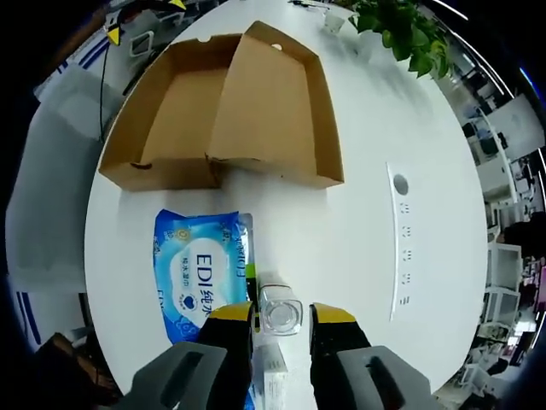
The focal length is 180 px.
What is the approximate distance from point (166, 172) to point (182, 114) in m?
0.15

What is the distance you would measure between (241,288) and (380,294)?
0.713 feet

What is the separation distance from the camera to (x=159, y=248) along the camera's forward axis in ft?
0.59

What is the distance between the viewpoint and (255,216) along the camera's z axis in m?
0.23

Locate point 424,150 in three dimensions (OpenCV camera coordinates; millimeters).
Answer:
(348, -168, 314)

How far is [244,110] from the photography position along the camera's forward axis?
17.4 cm

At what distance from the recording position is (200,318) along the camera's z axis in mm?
174

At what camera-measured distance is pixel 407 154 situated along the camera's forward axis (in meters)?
0.30

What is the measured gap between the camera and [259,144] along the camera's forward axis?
185 millimetres

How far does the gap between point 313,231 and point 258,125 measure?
0.15 meters

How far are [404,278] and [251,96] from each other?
36.9 cm

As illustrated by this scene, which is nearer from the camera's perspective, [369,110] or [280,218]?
[280,218]

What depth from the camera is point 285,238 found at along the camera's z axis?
23.5 centimetres

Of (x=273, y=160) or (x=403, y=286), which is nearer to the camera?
(x=273, y=160)

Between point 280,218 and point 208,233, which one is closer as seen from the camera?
point 208,233

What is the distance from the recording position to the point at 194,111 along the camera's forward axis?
0.24m

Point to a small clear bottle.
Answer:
(280, 309)

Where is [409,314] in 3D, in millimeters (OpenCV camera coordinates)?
(244, 182, 246)
